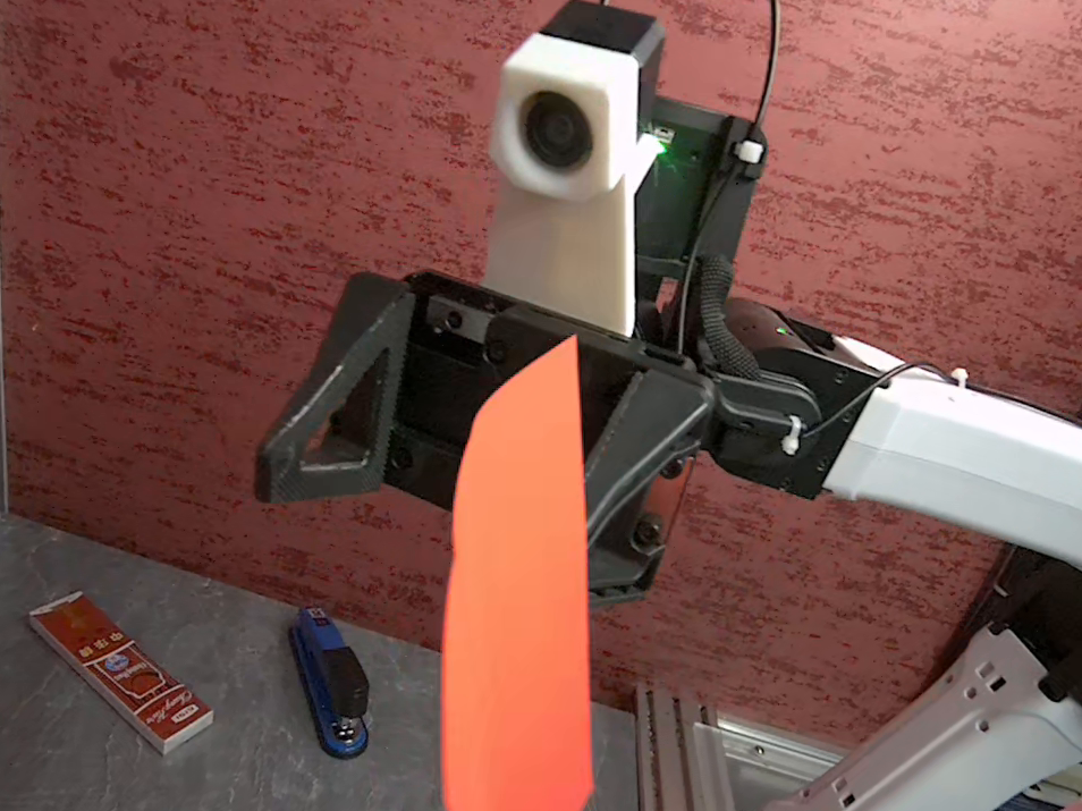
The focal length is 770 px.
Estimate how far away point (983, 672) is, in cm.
41.9
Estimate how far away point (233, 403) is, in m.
0.762
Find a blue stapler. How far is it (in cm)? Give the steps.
Location: (336, 683)
Edges: (313, 608), (355, 755)
Apparent size = sqrt((355 - 313)**2 + (755 - 608)**2) = 153 px
True size ~ 13.8 cm
Depth = focal length * true size / apparent size = 770 * 13.8 / 153 = 69.5 cm
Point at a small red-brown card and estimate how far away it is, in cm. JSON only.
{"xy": [154, 701], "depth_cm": 64.3}
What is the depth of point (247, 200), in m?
0.688
